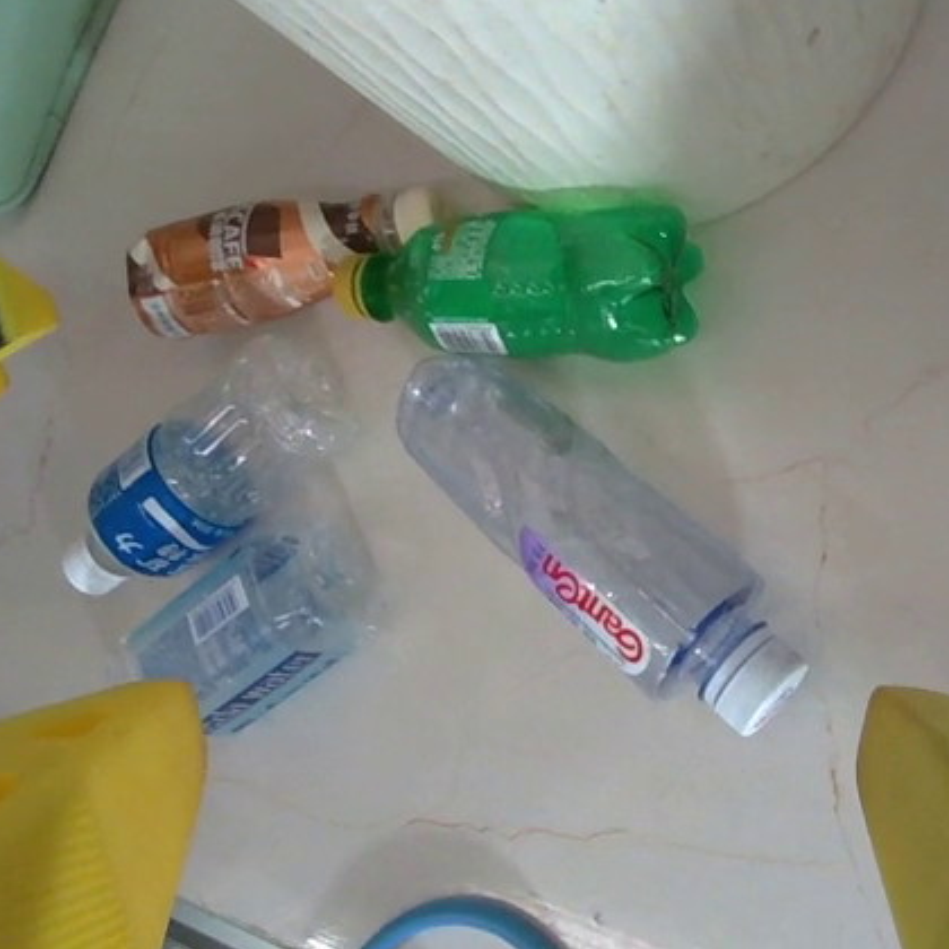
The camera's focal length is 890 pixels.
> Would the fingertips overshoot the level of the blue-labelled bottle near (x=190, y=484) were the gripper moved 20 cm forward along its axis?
No.
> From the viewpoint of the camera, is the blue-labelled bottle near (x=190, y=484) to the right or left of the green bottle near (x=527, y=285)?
left
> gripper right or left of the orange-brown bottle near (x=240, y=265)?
right
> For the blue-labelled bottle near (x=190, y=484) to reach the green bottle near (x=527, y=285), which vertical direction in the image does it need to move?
up
